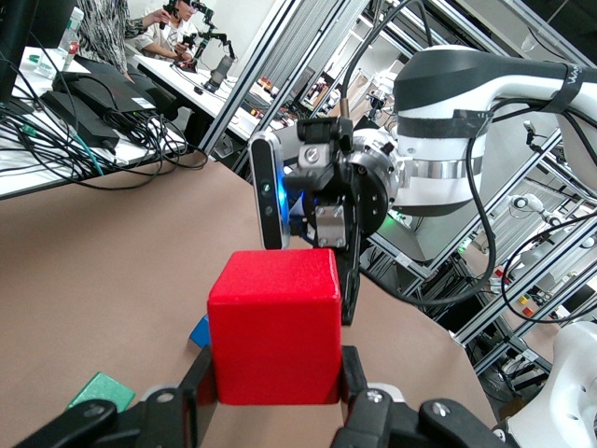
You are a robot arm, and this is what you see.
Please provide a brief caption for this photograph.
Robotic manipulation in a laboratory workspace
Distance of the red block @ column 274, row 328 from the lens (mm)? Roughly is fine. Leave out the unit.
133
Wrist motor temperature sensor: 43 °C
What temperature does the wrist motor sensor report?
43 °C
Which is the more faraway one, the point at column 62, row 319 or the point at column 160, row 213?
point at column 160, row 213
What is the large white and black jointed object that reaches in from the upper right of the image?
It is a robotic arm.
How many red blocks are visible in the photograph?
There is one red block visible.
